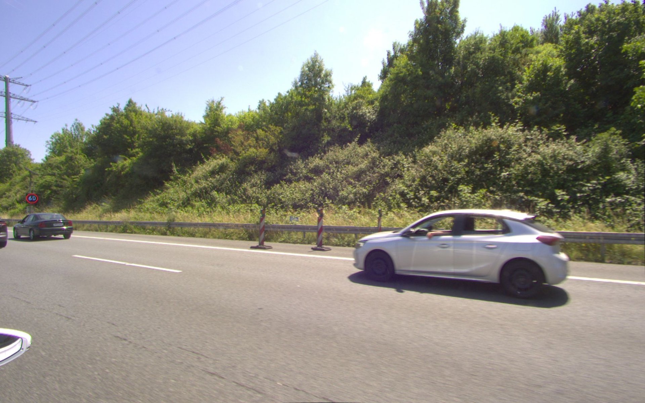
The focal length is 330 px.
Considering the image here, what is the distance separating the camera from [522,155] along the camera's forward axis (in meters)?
14.0

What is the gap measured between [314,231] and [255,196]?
8.51 m

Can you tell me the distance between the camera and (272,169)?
2550 cm

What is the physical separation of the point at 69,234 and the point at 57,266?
1196cm

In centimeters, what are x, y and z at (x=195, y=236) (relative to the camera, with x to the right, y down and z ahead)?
(-722, 158, 1861)

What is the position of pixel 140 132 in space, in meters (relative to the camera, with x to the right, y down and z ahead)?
(-18.36, -7.30, 33.16)

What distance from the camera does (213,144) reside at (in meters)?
34.6

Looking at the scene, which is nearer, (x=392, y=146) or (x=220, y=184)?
(x=392, y=146)

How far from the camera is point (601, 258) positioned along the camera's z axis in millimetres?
9335

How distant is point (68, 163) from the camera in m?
41.8

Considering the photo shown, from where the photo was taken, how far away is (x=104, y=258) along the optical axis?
1030 cm

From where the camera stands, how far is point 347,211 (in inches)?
630

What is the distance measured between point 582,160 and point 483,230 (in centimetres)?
934

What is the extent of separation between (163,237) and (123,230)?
7.04 meters

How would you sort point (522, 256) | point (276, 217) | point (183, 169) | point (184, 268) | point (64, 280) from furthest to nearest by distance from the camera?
point (183, 169) > point (276, 217) > point (184, 268) > point (64, 280) > point (522, 256)

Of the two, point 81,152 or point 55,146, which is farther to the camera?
point 55,146

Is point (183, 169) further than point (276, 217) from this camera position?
Yes

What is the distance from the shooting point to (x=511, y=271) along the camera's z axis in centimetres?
552

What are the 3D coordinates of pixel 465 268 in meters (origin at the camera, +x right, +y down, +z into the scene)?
(2.55, 1.06, 5.91)

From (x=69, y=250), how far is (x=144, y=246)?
8.07ft

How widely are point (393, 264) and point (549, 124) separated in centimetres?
1490

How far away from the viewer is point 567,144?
15.1 m

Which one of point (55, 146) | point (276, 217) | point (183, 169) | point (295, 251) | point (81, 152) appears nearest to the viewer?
point (295, 251)
